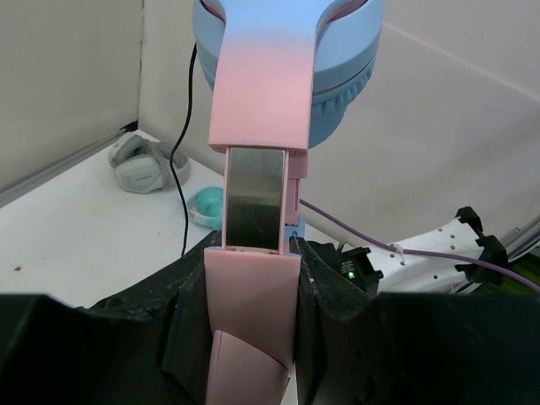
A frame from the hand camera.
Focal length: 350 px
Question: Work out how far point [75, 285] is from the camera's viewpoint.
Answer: Point [75, 285] sits about 67.8 centimeters away.

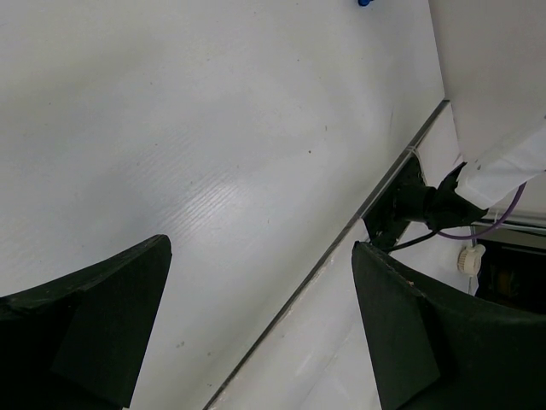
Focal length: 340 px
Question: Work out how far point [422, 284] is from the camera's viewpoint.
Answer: Point [422, 284] sits about 9.3 centimeters away.

